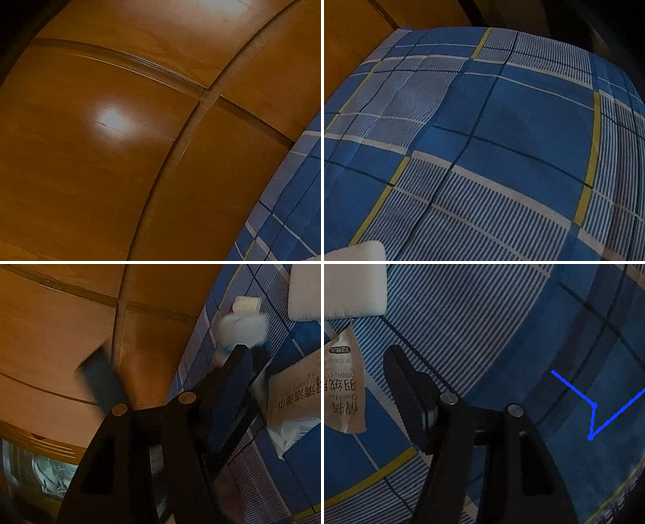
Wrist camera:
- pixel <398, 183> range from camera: 19.6 cm
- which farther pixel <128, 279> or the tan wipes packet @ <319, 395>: Pixel <128, 279>
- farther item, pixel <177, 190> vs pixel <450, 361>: Pixel <177, 190>
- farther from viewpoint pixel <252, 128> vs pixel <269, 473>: Pixel <252, 128>
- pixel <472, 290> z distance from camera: 13.4 cm
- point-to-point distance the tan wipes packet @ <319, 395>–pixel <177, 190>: 34.9 cm
